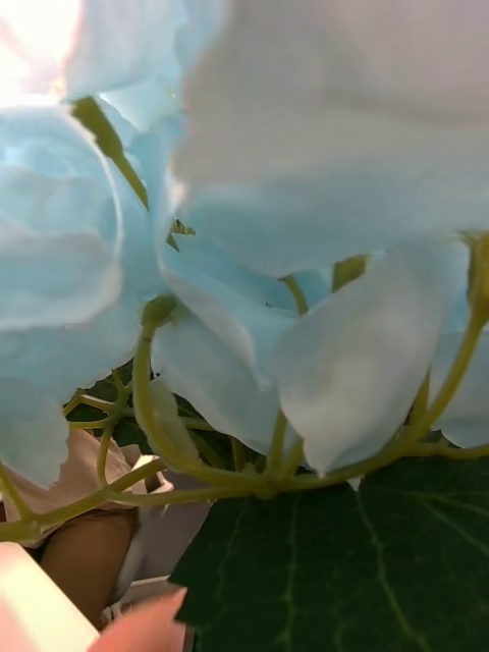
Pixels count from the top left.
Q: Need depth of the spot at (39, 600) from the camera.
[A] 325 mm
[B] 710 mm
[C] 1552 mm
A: B
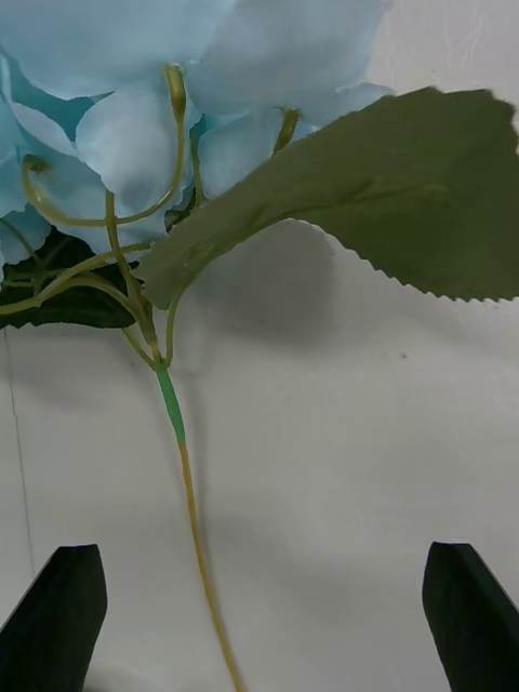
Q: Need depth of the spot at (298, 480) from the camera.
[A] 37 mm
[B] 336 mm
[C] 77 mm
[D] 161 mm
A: D
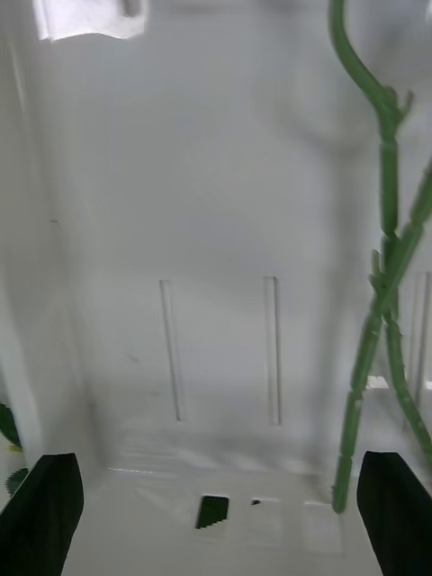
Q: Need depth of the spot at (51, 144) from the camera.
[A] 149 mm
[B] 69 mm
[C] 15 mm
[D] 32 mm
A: A
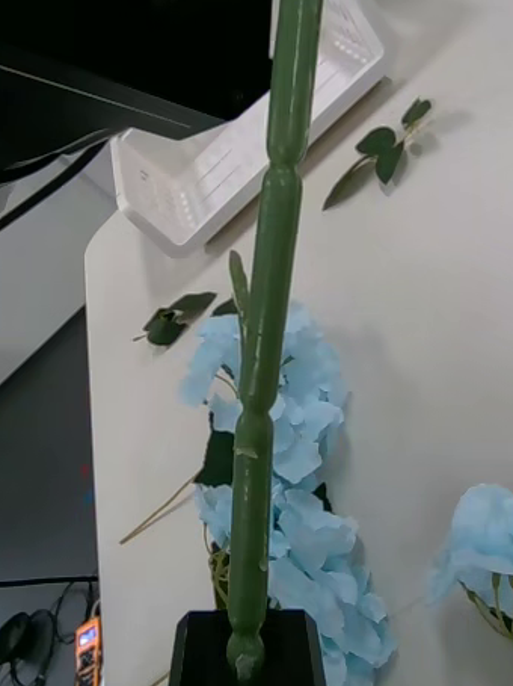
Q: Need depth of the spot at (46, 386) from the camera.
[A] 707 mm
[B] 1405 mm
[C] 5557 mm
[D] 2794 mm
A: D
